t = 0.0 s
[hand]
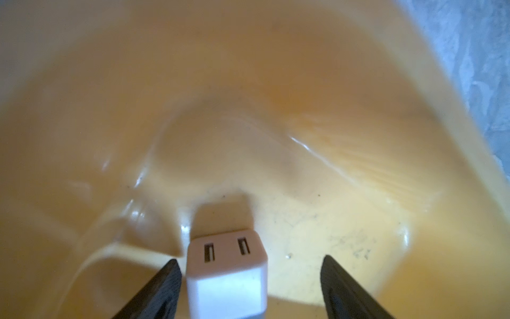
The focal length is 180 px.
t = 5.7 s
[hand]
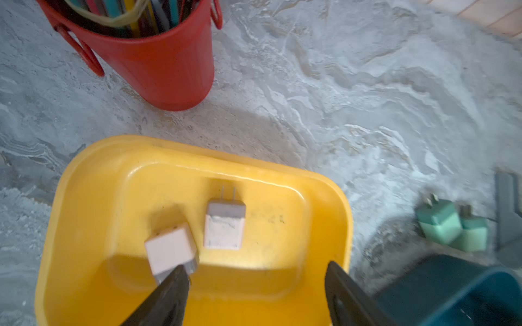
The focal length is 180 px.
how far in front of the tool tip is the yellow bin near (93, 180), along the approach Estimated 71 millimetres.
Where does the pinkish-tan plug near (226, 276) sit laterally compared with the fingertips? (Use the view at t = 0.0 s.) Should be 11 millimetres to the left.
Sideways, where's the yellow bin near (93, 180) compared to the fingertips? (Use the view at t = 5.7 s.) 140 millimetres to the left, more or less.
